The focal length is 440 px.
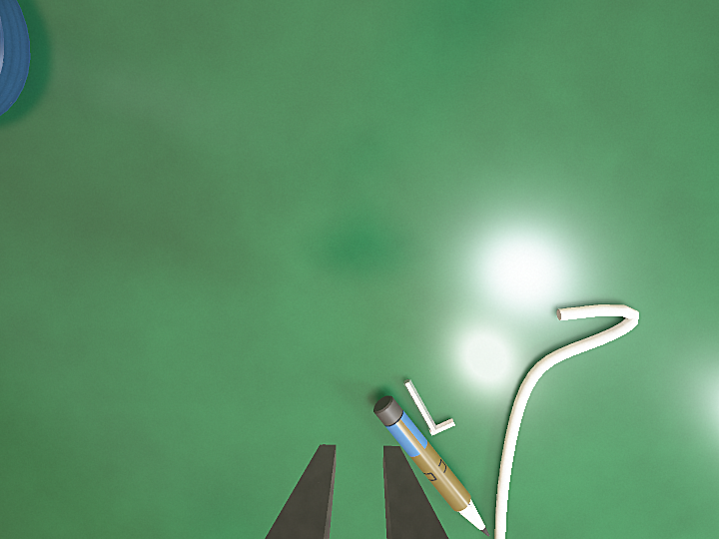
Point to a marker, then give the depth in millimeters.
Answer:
(427, 459), 268 millimeters

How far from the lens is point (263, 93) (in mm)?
232

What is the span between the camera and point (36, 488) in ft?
0.966

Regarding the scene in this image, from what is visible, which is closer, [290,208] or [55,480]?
[290,208]

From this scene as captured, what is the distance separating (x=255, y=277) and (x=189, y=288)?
4.0 centimetres

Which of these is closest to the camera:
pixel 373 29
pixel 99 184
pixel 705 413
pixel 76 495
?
pixel 373 29

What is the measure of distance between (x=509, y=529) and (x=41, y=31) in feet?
1.325

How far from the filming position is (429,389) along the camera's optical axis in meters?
0.272

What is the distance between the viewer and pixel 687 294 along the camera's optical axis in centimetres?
25.5

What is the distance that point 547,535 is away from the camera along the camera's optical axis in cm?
29.7

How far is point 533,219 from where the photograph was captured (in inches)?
9.66

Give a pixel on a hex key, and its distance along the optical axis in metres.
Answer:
(424, 411), 0.271 metres

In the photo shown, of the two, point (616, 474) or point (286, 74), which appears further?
point (616, 474)

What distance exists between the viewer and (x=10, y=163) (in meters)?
0.243

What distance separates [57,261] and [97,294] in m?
0.029

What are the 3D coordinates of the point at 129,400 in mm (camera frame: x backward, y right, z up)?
(-277, -145, -83)

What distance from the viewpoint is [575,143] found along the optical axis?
0.235 metres

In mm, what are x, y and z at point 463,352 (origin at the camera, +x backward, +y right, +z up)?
(-266, 63, -50)

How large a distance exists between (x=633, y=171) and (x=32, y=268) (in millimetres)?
344
